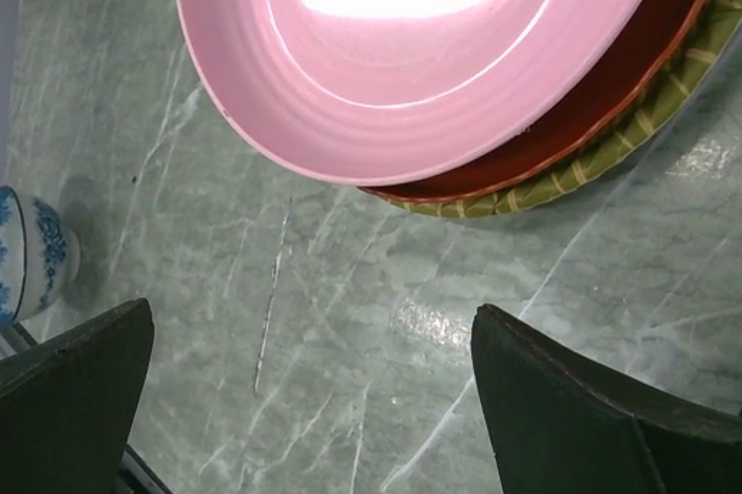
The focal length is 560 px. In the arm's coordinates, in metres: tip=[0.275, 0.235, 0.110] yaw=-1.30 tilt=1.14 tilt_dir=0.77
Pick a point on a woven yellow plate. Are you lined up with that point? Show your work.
Woven yellow plate: pixel (665, 95)
Spot straight below the gripper: (499, 302)
Error right in the picture ≈ 0.066 m
Error up in the picture ≈ 0.062 m
Picture right, in the arm's axes = (cos(yaw), sin(yaw)) = (cos(-1.30), sin(-1.30)) = (0.267, -0.964)
Picture up, in the arm's axes = (-sin(yaw), cos(yaw)) = (0.964, 0.267)
Move = error right × picture right + error up × picture up = 0.066 × (0.267, -0.964) + 0.062 × (0.964, 0.267) = (0.077, -0.047) m
Target = tip + move = (0.275, 0.235) + (0.077, -0.047) = (0.352, 0.188) m
Length of the move = √(0.077² + (-0.047)²) = 0.090 m
Lined up (within 0.02 m)? 0.090 ≥ 0.02, so no
